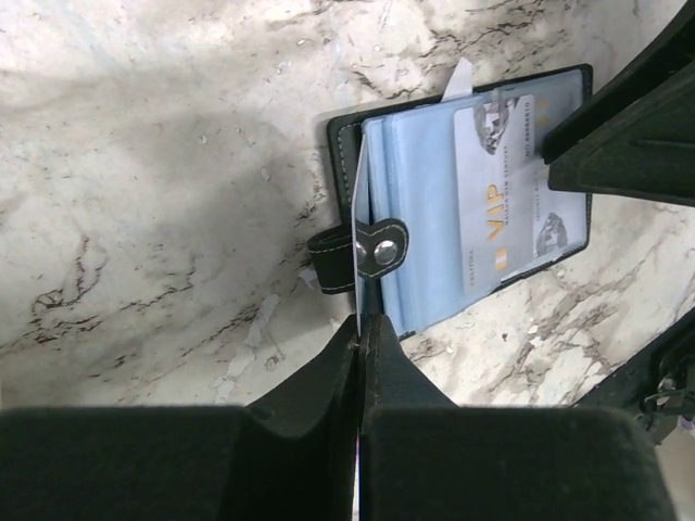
The scene depth at the spot at pixel (518, 277) is 24.3 centimeters.
As the crow flies, the spot at pixel (389, 337) to the spot at pixel (383, 191) is 7.7 centimeters.
In this photo, of the spot at pixel (692, 416) and the spot at pixel (383, 191), the one closer to the camera is the spot at pixel (383, 191).
